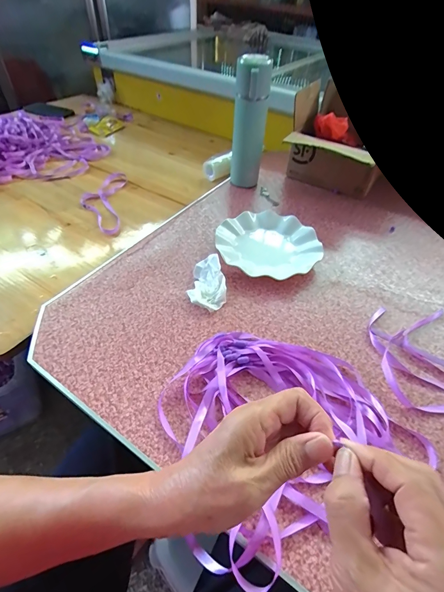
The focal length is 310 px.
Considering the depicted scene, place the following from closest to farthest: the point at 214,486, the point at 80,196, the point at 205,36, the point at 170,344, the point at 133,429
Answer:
the point at 214,486, the point at 133,429, the point at 170,344, the point at 80,196, the point at 205,36

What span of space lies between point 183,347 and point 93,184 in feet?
1.84

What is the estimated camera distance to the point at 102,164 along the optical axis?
31.81 inches

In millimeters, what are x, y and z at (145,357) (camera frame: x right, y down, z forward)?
(-103, 82, 415)

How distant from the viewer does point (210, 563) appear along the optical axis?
11.66 inches

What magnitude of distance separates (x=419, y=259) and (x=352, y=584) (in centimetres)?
55.2

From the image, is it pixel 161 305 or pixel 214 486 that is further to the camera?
pixel 161 305

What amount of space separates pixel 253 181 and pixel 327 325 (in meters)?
0.41

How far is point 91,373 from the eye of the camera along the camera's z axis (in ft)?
1.30

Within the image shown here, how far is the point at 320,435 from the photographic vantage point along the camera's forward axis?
0.690 ft

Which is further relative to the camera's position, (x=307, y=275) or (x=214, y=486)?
(x=307, y=275)

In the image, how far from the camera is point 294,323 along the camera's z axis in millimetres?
463

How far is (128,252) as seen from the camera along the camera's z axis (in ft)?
1.79

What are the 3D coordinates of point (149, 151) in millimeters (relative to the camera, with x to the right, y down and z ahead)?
(-195, -387, 832)

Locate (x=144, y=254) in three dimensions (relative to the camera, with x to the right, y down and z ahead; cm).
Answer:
(-13.8, -7.4, 54.9)

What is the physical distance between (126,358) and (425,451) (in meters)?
0.37

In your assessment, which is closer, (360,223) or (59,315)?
(59,315)

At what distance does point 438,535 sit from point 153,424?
10.84 inches

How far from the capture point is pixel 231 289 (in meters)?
0.50

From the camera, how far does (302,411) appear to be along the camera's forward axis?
0.23 metres

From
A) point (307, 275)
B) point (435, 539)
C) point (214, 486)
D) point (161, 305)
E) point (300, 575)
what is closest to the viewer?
point (435, 539)

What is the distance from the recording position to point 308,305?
487 millimetres

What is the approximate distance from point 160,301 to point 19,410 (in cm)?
94.3
